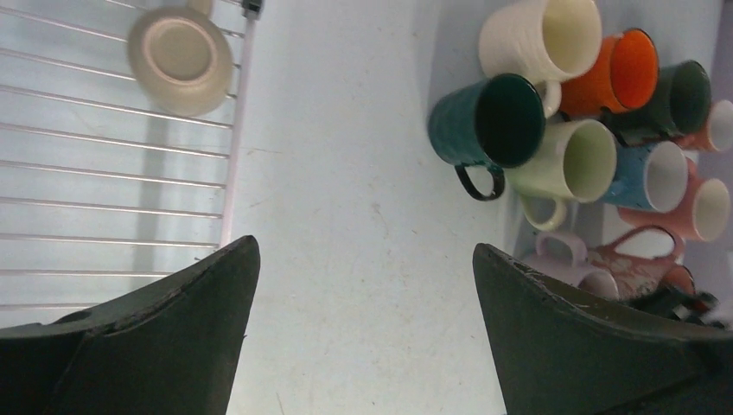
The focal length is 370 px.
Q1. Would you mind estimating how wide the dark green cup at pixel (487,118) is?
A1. 10.8 centimetres

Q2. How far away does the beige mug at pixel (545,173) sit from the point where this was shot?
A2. 39.7 centimetres

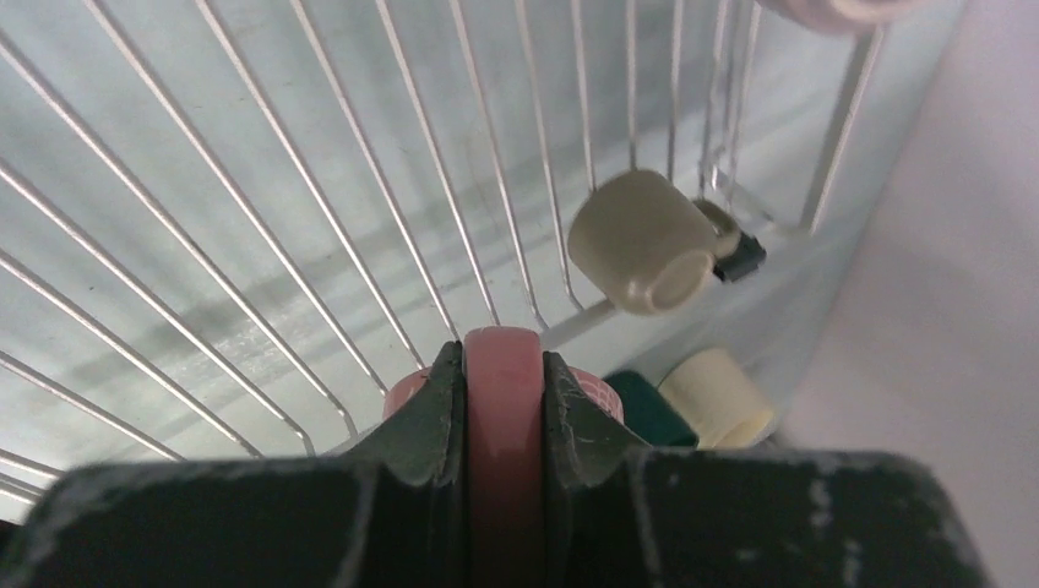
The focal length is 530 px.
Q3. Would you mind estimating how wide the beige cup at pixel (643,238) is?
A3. 7.2 centimetres

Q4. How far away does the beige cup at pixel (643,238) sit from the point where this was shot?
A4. 24.5 centimetres

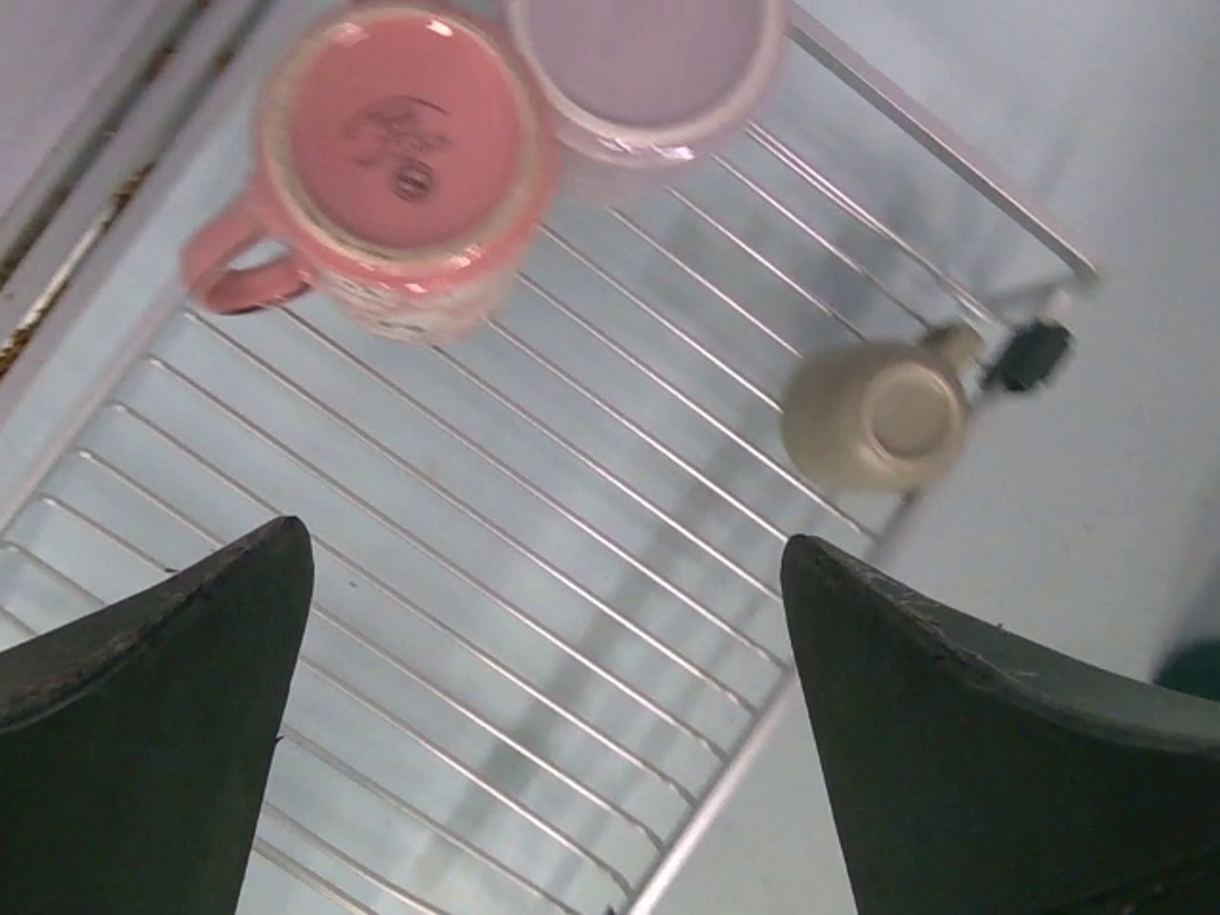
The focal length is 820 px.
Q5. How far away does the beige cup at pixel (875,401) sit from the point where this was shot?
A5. 31.3 centimetres

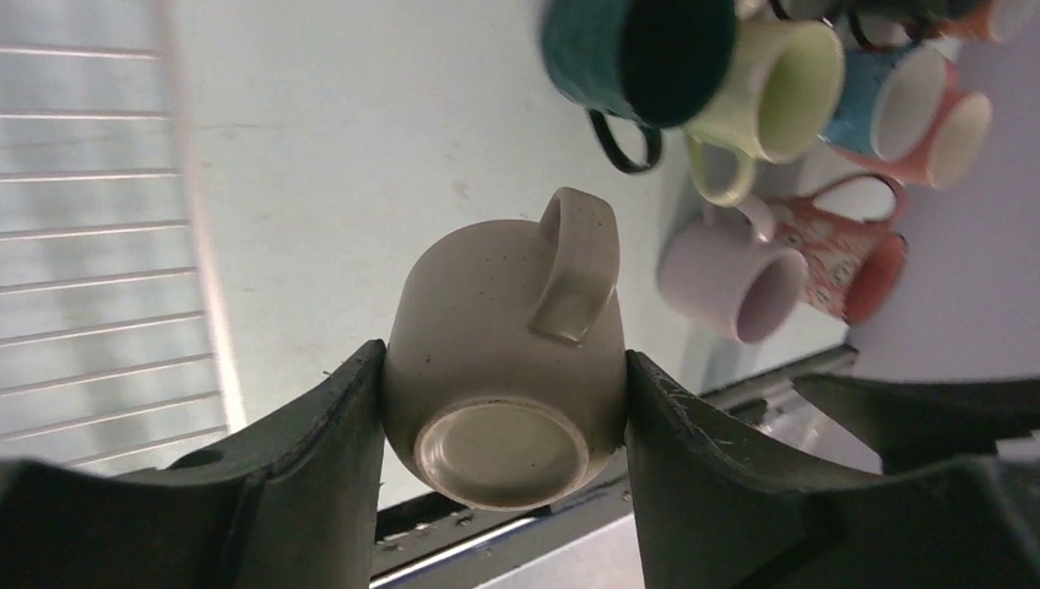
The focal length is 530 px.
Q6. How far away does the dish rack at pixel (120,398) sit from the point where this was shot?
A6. 29.7 centimetres

